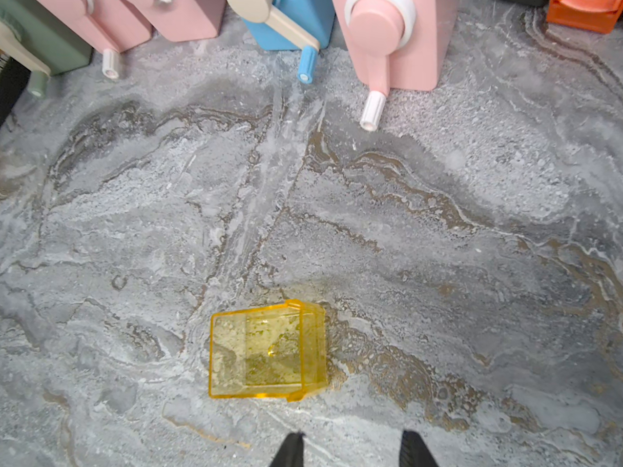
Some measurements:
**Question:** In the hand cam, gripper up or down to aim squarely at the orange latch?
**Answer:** up

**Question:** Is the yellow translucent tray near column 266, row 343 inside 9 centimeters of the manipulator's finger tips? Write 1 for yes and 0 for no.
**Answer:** 0

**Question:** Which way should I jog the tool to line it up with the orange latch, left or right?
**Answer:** right

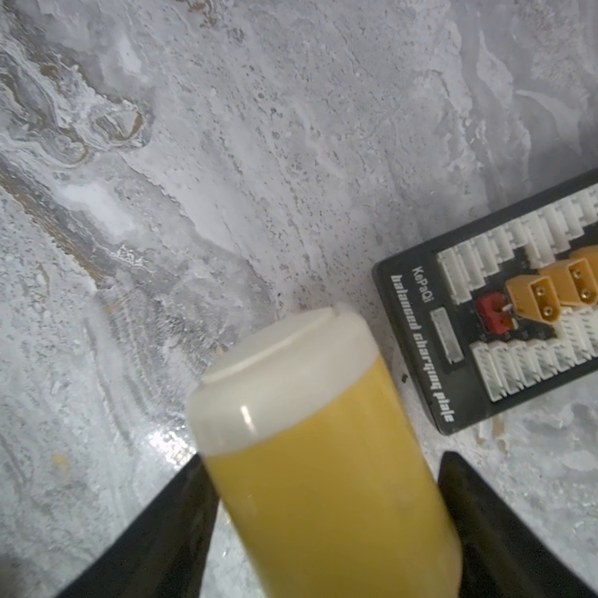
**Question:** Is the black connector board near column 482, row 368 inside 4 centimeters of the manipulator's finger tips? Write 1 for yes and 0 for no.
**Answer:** 0

